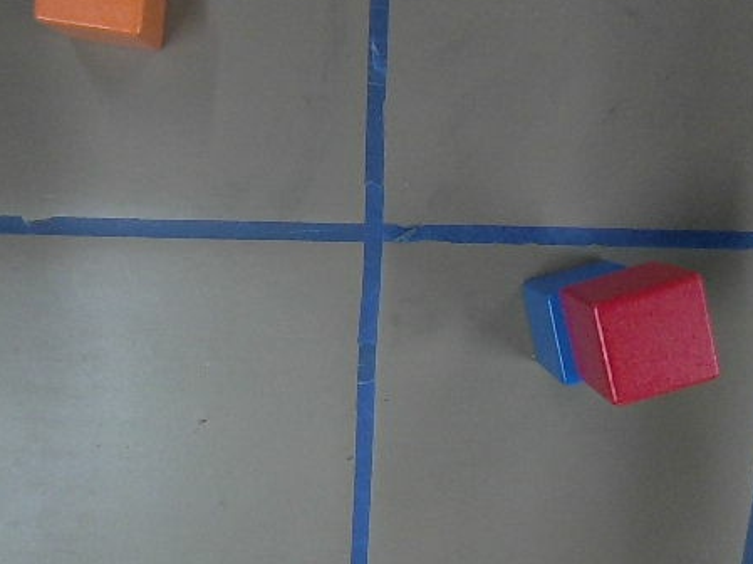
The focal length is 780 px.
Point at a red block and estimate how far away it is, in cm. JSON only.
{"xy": [639, 326], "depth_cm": 33.9}
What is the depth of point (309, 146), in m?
0.415
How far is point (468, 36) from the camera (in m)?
0.402
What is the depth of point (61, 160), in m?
0.415
